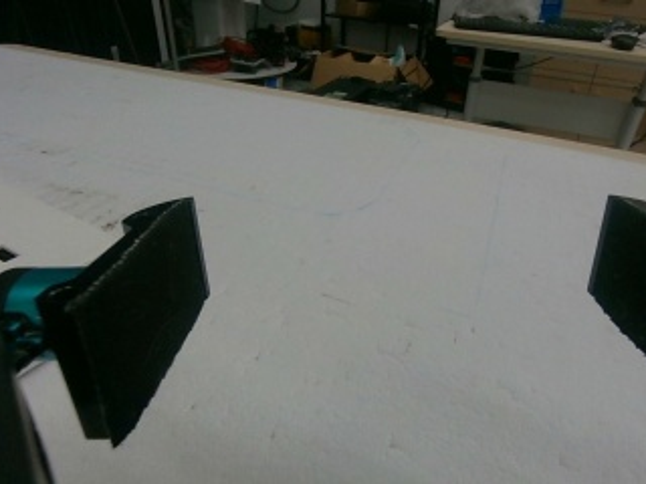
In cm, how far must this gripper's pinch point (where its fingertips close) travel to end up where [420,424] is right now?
6.5

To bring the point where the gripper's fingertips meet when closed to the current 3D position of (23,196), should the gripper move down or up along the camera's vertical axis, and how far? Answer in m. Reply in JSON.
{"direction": "up", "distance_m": 0.026}

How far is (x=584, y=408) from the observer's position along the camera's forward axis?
14.7 cm

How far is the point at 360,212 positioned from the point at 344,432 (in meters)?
0.143

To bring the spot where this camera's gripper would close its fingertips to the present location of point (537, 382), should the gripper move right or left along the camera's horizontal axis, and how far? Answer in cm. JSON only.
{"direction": "right", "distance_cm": 6.1}

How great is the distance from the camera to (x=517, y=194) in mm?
284

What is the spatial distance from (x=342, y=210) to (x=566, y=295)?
0.129 metres

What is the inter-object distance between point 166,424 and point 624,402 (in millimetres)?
159

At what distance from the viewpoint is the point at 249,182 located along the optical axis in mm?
290

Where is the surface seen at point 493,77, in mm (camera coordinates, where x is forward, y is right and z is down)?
(2461, 991, -957)

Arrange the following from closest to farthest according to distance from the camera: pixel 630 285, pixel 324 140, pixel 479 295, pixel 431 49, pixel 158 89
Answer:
1. pixel 630 285
2. pixel 479 295
3. pixel 324 140
4. pixel 158 89
5. pixel 431 49

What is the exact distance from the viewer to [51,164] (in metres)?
0.305

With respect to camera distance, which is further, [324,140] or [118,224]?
[324,140]

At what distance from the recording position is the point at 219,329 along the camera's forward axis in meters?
0.180

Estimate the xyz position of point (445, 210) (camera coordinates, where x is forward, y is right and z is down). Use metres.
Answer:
(0.263, 0.075, -0.019)

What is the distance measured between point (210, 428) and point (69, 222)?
106mm

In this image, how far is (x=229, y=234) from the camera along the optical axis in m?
0.238

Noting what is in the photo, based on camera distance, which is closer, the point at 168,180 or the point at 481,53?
the point at 168,180

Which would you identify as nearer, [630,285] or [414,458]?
[630,285]

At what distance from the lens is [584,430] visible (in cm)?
14.0

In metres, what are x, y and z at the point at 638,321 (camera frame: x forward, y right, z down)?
(0.079, 0.061, 0.015)

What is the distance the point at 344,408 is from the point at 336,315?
0.046m

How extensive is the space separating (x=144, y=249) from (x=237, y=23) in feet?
9.351

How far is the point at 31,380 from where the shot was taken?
159 millimetres

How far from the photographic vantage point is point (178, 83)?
487 mm

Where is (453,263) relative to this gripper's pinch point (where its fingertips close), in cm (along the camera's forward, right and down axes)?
(10.7, 4.7, 0.4)

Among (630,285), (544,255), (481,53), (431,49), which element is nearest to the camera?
(630,285)
